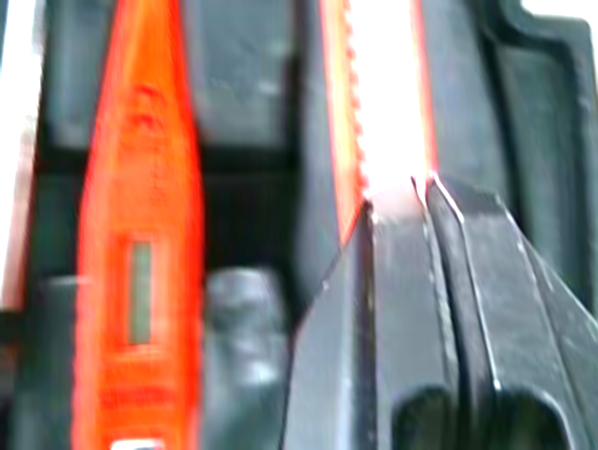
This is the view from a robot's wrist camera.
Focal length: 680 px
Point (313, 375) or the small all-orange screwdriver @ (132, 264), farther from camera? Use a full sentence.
Of point (313, 375) and the small all-orange screwdriver @ (132, 264), the more distant from the viewpoint is the small all-orange screwdriver @ (132, 264).
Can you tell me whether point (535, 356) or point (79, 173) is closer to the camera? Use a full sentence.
In the comparison between point (535, 356) and point (79, 173), the closer to the camera is point (535, 356).
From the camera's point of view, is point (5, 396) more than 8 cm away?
yes
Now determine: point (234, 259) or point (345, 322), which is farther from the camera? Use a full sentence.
Comparing how far point (234, 259) and point (345, 322) are from the camera, the farther is point (234, 259).
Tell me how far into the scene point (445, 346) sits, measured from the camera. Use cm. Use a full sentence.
Point (445, 346) lies at roughly 6.4 cm from the camera.
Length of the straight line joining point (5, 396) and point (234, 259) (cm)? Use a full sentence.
In the real scene, point (5, 396) and point (234, 259) are separated by 4.0 cm, point to point.
